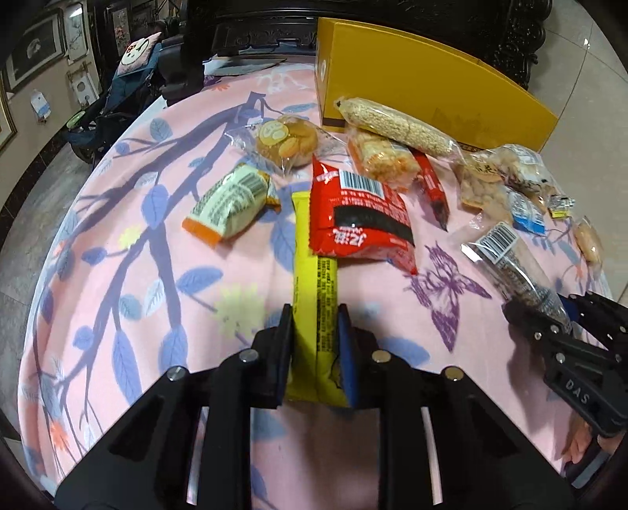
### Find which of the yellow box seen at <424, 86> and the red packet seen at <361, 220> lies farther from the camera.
the yellow box

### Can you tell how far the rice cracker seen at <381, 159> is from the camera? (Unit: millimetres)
168 millimetres

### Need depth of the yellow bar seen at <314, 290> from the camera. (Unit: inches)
4.3 inches

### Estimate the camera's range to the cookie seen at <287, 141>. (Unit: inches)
6.5 inches

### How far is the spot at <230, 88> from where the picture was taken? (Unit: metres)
0.269 metres

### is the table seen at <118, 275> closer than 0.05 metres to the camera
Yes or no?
no

